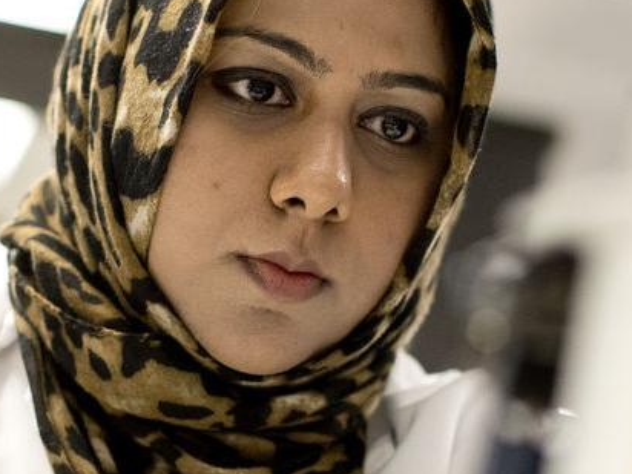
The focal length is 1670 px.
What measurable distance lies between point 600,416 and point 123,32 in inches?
17.6

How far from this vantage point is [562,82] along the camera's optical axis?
3.42 meters

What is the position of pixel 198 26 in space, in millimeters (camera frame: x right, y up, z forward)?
(-77, 138, 1093)

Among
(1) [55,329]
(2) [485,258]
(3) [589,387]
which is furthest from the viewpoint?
(2) [485,258]

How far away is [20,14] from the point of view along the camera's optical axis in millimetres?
3143

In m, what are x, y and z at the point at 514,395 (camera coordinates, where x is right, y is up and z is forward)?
(0.30, -0.24, 2.51)

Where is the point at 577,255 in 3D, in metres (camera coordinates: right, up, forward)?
(0.34, -0.02, 2.20)

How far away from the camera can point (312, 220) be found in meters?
1.08

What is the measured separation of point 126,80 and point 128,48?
38mm

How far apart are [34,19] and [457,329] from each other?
997 mm

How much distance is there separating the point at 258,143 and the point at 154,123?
0.25 feet

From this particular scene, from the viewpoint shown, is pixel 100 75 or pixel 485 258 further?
pixel 485 258

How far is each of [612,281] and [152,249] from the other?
31cm

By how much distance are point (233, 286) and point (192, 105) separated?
0.44ft

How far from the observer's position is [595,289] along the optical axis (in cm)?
109

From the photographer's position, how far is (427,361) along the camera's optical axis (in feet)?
10.2

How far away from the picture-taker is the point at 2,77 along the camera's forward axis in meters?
3.17

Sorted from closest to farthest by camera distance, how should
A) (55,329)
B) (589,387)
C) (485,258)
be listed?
(589,387), (55,329), (485,258)

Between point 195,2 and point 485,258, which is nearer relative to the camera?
point 195,2

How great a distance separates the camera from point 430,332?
3169 millimetres

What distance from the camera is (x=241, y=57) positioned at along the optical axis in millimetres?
1111

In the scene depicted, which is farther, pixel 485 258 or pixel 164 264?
pixel 485 258

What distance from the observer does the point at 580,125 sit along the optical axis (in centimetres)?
356
